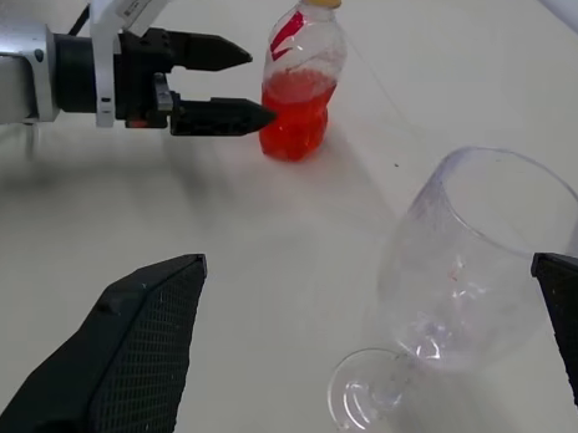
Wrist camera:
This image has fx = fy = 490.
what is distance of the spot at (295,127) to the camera 399 mm
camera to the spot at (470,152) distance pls 176 mm
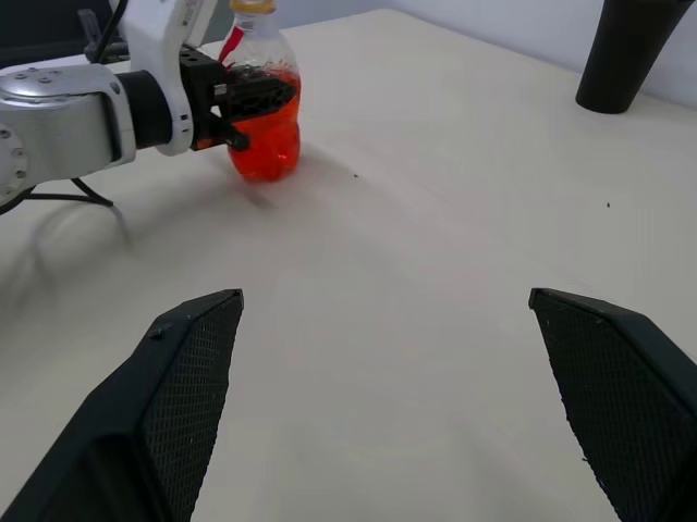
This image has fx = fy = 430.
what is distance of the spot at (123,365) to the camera 67 mm
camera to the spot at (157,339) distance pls 74 mm
